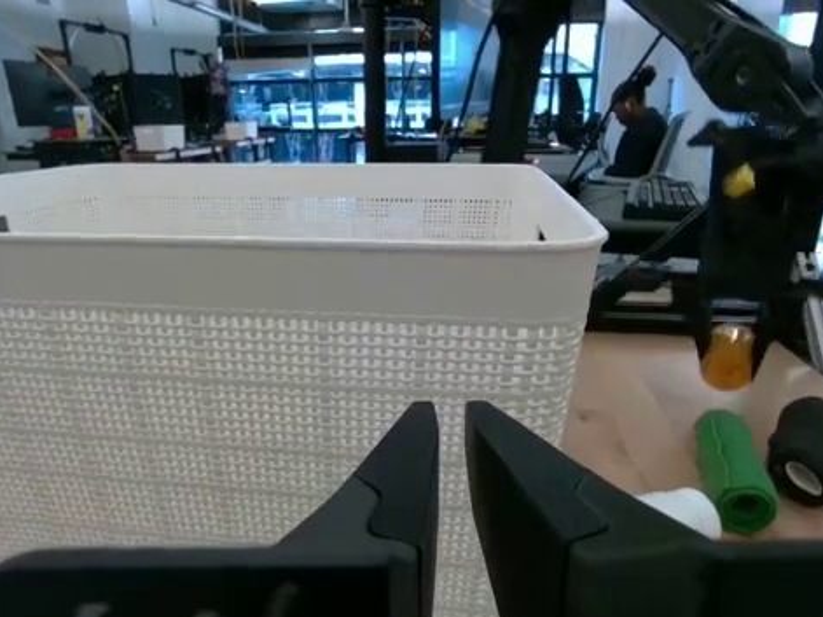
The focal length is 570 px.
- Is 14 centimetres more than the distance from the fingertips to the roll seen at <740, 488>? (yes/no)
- no
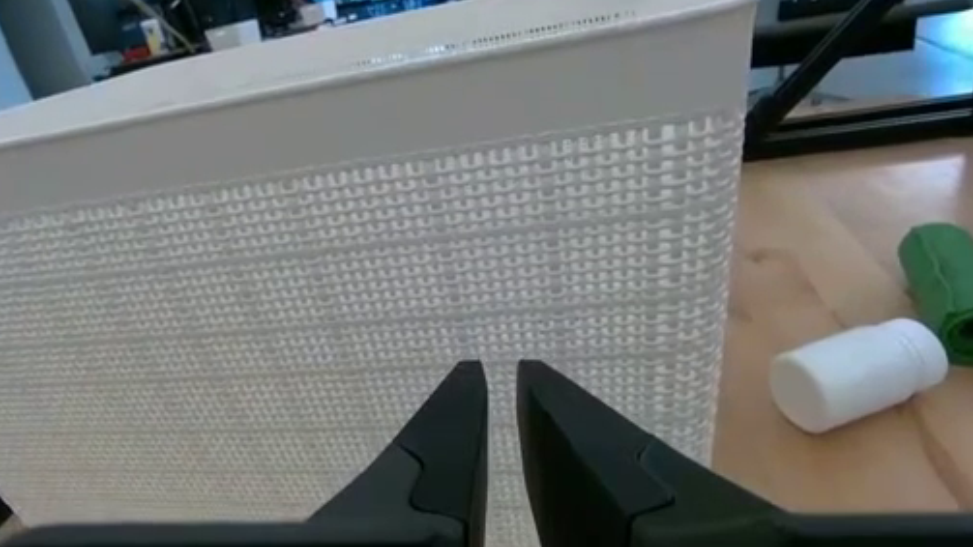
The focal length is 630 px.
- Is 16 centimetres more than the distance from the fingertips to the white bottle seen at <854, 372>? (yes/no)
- no
